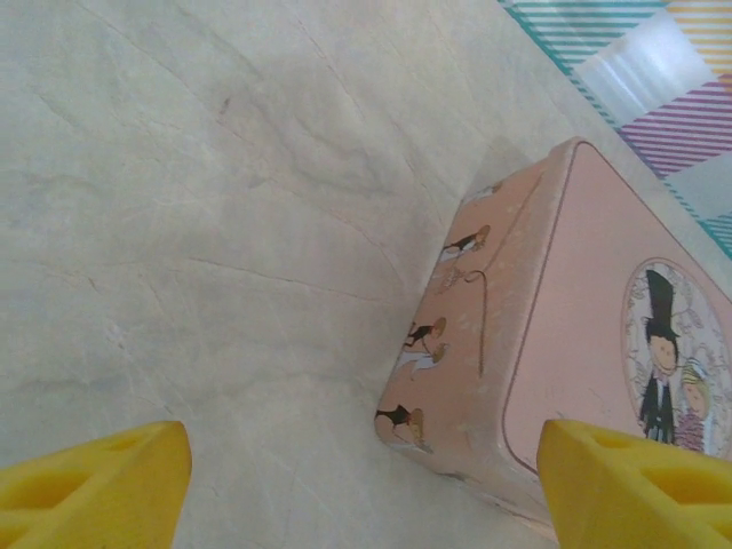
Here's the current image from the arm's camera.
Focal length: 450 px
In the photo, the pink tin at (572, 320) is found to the right of the gripper.
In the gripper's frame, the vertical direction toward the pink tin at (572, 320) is down.
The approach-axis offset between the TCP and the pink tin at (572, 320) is 101 mm.
